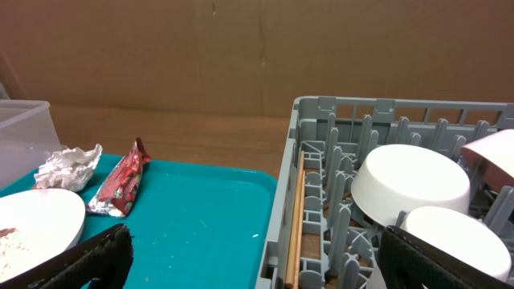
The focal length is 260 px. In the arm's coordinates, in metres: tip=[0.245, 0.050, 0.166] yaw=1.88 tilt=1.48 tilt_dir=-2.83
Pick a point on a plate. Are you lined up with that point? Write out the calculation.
Plate: at (45, 212)
Where the gripper would land if it went straight down: below the image
Gap right in the image ≈ -0.283 m
Gap up in the image ≈ 0.186 m
Image right, in the arm's axes = (cos(yaw), sin(yaw)) = (cos(1.88), sin(1.88)) = (-0.304, 0.953)
Image up, in the arm's axes = (-sin(yaw), cos(yaw)) = (-0.953, -0.304)
Move = gap right × image right + gap up × image up = -0.283 × (-0.304, 0.953) + 0.186 × (-0.953, -0.304) = (-0.091, -0.326) m
Target = tip + move = (0.245, 0.050) + (-0.091, -0.326) = (0.154, -0.276) m
Distance to move = √((-0.091)² + (-0.326)²) = 0.338 m
Lined up (within 0.02 m)? 0.338 ≥ 0.02, so no
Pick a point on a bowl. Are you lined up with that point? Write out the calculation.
Bowl: at (409, 179)
Where the gripper would land if it went straight down: below the image
Gap right in the image ≈ 0.151 m
Gap up in the image ≈ 0.142 m
Image right, in the arm's axes = (cos(yaw), sin(yaw)) = (cos(1.88), sin(1.88)) = (-0.304, 0.953)
Image up, in the arm's axes = (-sin(yaw), cos(yaw)) = (-0.953, -0.304)
Move = gap right × image right + gap up × image up = 0.151 × (-0.304, 0.953) + 0.142 × (-0.953, -0.304) = (-0.181, 0.101) m
Target = tip + move = (0.245, 0.050) + (-0.181, 0.101) = (0.064, 0.151) m
Distance to move = √((-0.181)² + 0.101²) = 0.207 m
Lined up (within 0.02 m)? 0.207 ≥ 0.02, so no
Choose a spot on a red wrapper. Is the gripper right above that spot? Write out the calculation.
Red wrapper: at (111, 201)
Where the gripper would land if it went straight down: below the image
Gap right in the image ≈ -0.188 m
Gap up in the image ≈ 0.185 m
Image right, in the arm's axes = (cos(yaw), sin(yaw)) = (cos(1.88), sin(1.88)) = (-0.304, 0.953)
Image up, in the arm's axes = (-sin(yaw), cos(yaw)) = (-0.953, -0.304)
Move = gap right × image right + gap up × image up = -0.188 × (-0.304, 0.953) + 0.185 × (-0.953, -0.304) = (-0.119, -0.235) m
Target = tip + move = (0.245, 0.050) + (-0.119, -0.235) = (0.126, -0.185) m
Distance to move = √((-0.119)² + (-0.235)²) = 0.263 m
Lined up (within 0.02 m)? 0.263 ≥ 0.02, so no
